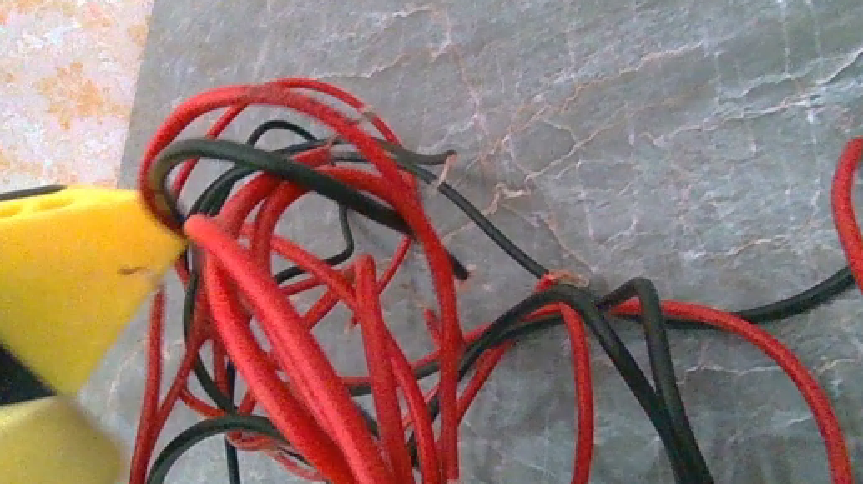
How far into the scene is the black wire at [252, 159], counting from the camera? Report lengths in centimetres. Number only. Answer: 10.2
